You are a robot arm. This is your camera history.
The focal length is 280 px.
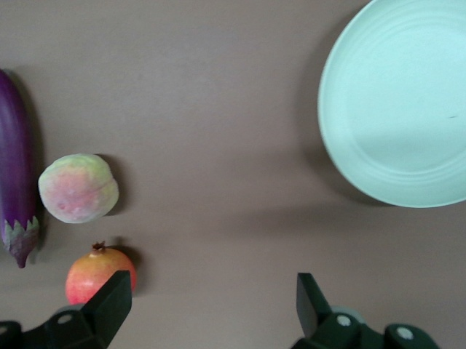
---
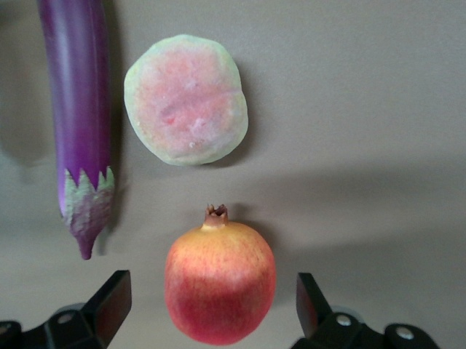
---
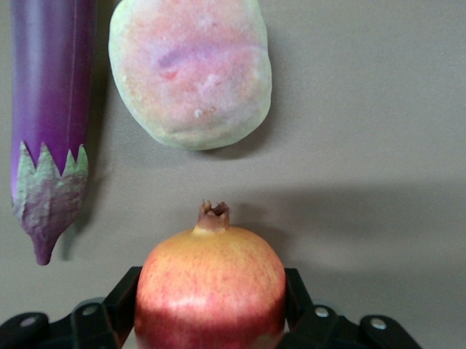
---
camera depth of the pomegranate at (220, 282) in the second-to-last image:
159mm
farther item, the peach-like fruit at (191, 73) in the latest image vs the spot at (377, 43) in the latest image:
the spot at (377, 43) in the latest image
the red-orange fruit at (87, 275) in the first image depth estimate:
312mm
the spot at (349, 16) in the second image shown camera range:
189mm
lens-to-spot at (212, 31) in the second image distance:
206mm
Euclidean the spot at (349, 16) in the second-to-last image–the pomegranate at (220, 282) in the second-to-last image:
191mm
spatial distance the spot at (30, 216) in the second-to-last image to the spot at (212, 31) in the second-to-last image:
231mm
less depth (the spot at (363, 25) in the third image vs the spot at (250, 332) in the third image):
the spot at (250, 332) in the third image
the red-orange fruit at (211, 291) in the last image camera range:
111mm
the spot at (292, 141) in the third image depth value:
166mm
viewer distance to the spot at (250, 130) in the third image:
136mm
